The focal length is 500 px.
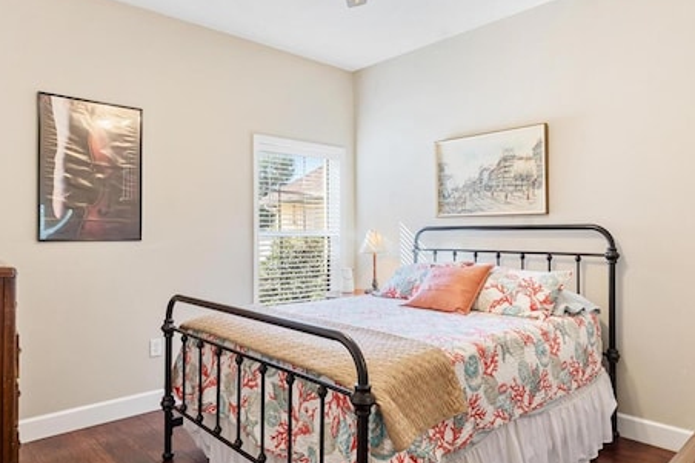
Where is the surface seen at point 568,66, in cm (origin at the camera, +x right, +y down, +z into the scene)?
(143, -106, 322)

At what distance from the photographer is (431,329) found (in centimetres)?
243

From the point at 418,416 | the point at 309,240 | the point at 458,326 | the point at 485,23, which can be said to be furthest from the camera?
the point at 309,240

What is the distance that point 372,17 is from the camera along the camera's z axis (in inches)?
138

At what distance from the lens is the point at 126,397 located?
3330mm

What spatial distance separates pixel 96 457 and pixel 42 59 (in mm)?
2319

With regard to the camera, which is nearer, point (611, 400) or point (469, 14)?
point (611, 400)

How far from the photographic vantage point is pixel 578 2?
317cm

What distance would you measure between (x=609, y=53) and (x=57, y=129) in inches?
133

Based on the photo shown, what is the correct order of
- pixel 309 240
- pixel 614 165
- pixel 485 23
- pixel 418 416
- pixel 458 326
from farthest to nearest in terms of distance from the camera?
pixel 309 240 > pixel 485 23 > pixel 614 165 > pixel 458 326 > pixel 418 416

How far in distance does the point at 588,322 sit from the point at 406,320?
1.05 m

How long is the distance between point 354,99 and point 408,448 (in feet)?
12.1

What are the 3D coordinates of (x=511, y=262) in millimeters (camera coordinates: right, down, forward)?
(1150, 216, 3495)

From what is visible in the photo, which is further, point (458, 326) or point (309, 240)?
point (309, 240)

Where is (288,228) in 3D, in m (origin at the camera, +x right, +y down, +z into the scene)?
(-0.50, -0.03, 4.27)

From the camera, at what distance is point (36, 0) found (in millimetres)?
2983

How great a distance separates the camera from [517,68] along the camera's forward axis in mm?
3482

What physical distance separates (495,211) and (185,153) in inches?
89.2

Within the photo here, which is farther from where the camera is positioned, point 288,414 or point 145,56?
point 145,56

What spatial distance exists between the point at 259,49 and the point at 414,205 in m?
1.78

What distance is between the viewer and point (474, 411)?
6.65ft

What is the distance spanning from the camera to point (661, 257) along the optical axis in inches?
111

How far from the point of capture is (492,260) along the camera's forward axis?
359 cm
